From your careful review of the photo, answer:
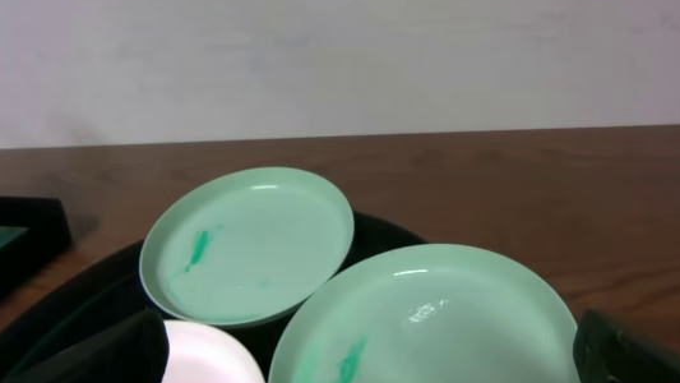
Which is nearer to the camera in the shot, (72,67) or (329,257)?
(329,257)

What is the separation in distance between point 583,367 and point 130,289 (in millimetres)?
370

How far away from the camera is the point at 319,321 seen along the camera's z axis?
29.3 cm

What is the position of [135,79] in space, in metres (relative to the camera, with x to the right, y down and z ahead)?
(-0.300, -0.165, 0.627)

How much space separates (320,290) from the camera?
0.307 metres

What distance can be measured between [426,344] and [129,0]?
575 millimetres

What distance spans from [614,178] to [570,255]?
160 millimetres

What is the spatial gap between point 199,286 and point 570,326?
0.279 m

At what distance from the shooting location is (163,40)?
1.931 ft

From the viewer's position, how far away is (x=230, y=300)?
0.334m

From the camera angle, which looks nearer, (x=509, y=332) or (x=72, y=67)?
(x=509, y=332)

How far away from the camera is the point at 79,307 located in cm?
35.3

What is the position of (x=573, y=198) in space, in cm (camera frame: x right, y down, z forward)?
(24.5, 0.7, 41.8)

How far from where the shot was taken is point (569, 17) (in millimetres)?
488

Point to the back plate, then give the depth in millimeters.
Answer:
(250, 247), 379 millimeters

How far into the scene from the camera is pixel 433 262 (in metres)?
0.312

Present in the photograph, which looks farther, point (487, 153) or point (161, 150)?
point (161, 150)

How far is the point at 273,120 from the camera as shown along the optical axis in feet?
2.053
